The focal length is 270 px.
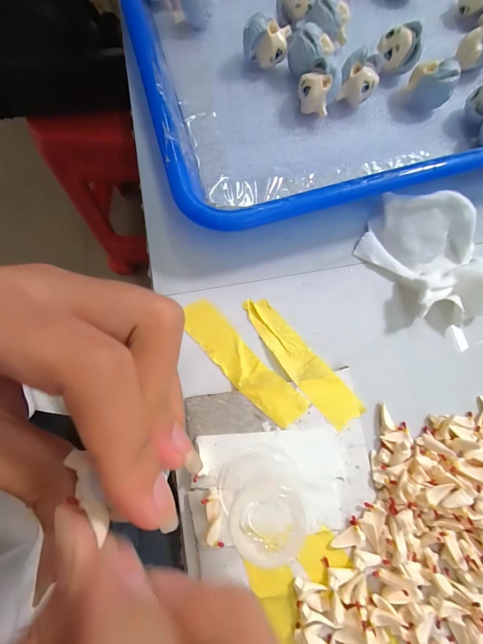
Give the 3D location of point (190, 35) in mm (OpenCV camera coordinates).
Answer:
(-35, -200, 186)

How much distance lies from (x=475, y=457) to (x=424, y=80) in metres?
0.23

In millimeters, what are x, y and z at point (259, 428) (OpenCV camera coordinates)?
(9, 55, 137)

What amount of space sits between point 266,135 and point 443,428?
0.649ft

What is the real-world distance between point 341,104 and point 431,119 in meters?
0.06

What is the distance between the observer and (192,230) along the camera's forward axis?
141mm

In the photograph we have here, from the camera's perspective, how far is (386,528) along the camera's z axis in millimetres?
127

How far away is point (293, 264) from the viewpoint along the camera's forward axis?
0.16 metres

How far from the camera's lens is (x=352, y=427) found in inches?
5.51

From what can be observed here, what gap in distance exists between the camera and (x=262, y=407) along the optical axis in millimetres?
139

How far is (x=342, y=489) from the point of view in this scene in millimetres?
133

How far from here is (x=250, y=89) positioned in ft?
0.57

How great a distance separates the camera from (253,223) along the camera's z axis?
14.2 cm

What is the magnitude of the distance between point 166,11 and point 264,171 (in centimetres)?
15.0

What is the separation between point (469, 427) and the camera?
0.14 meters

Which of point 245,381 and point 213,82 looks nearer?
point 245,381

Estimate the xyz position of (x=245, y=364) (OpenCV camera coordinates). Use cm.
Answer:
(0.2, 2.4, 14.7)

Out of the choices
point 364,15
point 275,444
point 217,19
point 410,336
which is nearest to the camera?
point 275,444

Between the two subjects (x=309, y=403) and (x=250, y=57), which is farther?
(x=250, y=57)

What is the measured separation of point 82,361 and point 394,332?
157mm

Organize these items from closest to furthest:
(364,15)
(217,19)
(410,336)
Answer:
1. (410,336)
2. (217,19)
3. (364,15)

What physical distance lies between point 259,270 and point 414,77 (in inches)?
6.42
